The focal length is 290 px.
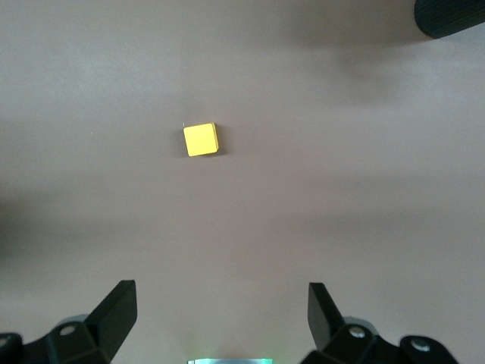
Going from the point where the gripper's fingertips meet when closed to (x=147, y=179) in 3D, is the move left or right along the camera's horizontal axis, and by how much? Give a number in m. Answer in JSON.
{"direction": "left", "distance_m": 0.174}

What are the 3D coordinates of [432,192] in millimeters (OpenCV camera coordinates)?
(363, 17, 562)

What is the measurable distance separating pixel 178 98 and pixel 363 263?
485mm

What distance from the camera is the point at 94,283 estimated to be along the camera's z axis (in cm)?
61.3

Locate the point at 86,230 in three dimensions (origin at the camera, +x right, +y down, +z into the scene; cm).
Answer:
(-31.6, 9.4, 58.4)

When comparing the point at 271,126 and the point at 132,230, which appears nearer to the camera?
the point at 271,126

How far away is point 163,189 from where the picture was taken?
0.564 meters

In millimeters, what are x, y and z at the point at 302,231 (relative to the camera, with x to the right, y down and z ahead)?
(114, 96, 583)

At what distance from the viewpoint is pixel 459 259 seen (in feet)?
1.949

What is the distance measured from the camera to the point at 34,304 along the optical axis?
62.5 cm

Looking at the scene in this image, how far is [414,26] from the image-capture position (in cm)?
49.4

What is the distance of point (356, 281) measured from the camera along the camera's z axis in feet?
1.996

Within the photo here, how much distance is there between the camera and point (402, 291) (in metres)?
0.614

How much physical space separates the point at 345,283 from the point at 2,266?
28.08 inches

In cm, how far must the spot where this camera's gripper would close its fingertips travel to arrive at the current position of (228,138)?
40.3

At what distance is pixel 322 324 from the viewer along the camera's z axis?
0.396 ft

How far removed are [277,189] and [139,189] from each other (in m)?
0.267

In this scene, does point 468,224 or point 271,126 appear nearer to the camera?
point 271,126

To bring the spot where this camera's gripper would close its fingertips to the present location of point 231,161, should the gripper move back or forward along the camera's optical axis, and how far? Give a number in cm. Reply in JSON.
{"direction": "forward", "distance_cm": 38.7}

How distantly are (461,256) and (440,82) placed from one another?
0.352 metres

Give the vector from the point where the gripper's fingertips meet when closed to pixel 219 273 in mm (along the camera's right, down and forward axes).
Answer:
(-41, 128, 442)

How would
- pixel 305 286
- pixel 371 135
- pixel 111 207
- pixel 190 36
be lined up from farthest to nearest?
pixel 305 286 > pixel 111 207 > pixel 371 135 > pixel 190 36

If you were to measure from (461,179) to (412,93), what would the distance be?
0.195 m

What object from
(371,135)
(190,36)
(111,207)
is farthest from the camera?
(111,207)

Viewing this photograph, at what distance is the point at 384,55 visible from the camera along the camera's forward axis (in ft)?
1.656

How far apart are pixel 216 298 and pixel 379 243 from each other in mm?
356
